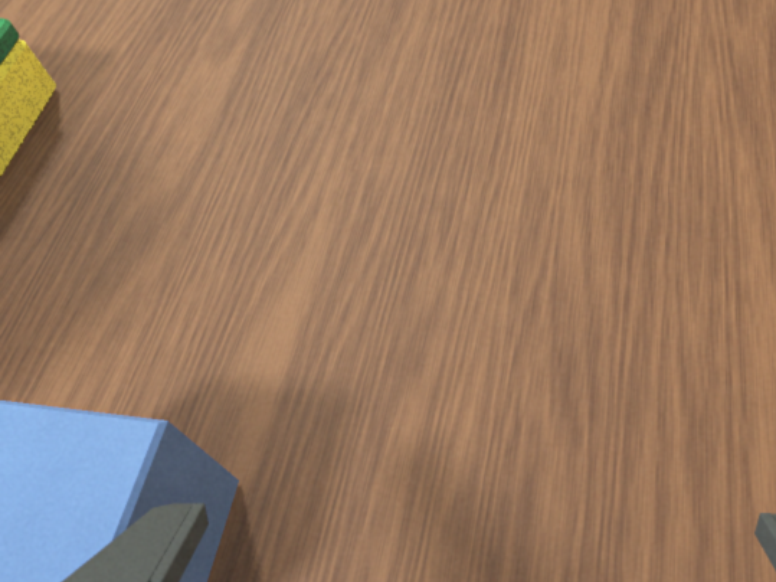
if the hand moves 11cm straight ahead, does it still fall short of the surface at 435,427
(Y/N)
N.
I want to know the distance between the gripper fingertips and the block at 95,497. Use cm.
About 6.3cm.
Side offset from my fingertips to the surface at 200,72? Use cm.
Left 8.9cm.
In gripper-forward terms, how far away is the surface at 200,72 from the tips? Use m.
About 0.150m.
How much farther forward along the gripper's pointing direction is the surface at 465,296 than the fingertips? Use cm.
About 7.4cm.
